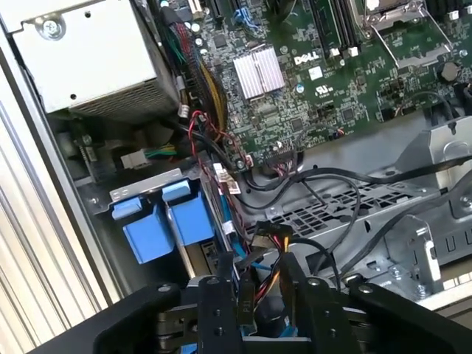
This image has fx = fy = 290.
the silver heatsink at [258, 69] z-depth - 30 centimetres
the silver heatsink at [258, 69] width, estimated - 4 centimetres
